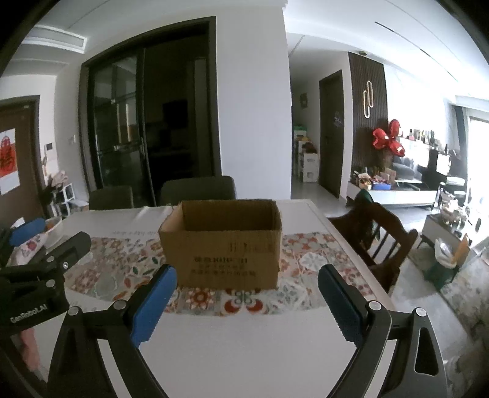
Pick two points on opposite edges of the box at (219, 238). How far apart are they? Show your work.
Physical size ~ 20.8 cm
Edge pixels: (219, 200), (221, 289)
Size in pixels = sqrt((221 - 219)**2 + (289 - 200)**2) = 89 px
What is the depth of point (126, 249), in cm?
51.9
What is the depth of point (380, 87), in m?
1.793
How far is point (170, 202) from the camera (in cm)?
86.4
